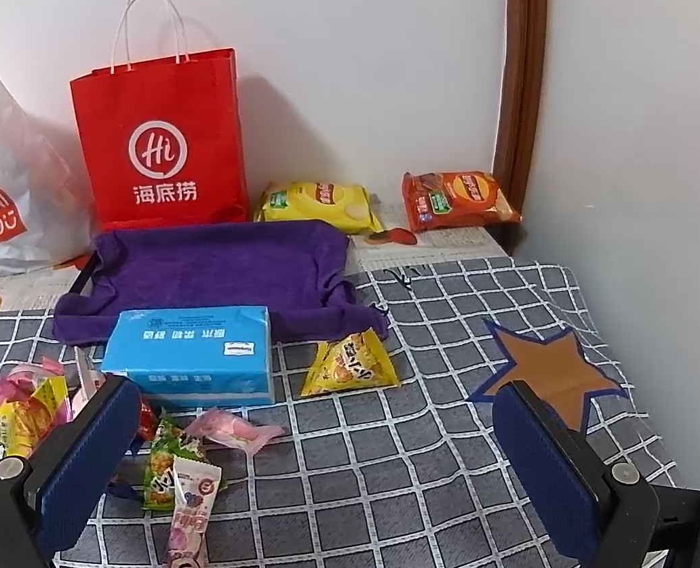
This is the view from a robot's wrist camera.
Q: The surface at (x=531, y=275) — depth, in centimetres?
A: roughly 55.4cm
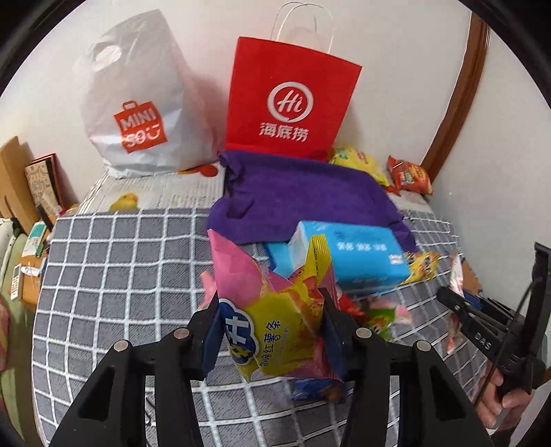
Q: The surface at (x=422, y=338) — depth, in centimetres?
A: roughly 22.7cm
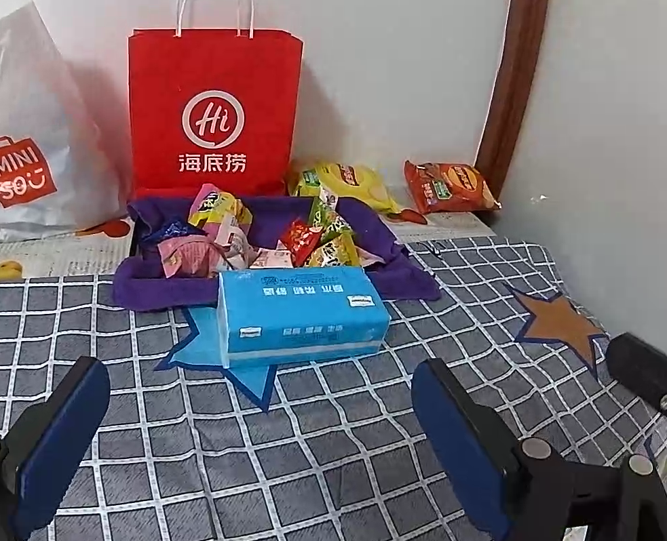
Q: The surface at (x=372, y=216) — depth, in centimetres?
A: roughly 61.2cm
